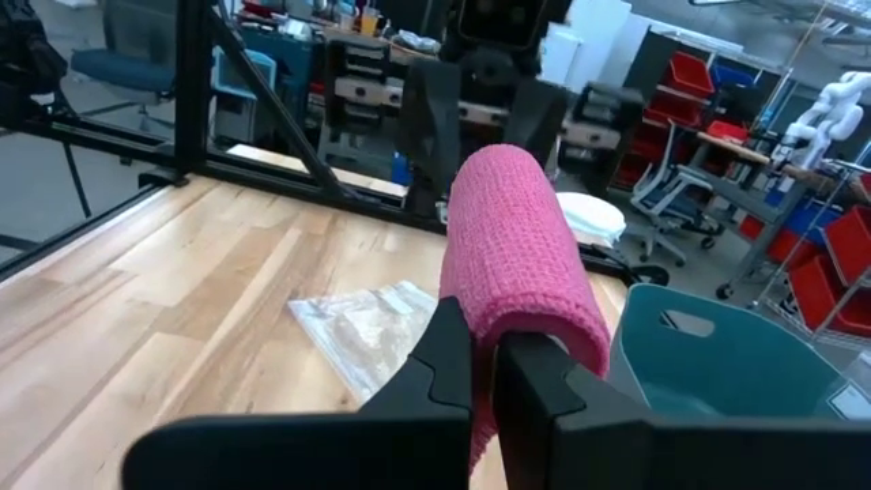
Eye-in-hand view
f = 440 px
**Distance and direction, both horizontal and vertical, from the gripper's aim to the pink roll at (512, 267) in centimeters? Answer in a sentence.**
Shift 0.6 cm right and 1.8 cm up.

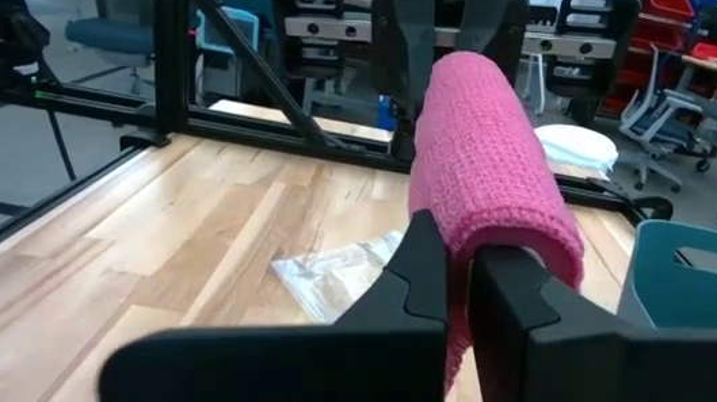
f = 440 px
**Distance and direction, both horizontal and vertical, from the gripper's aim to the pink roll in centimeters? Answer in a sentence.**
Shift 0.5 cm right and 1.7 cm up.

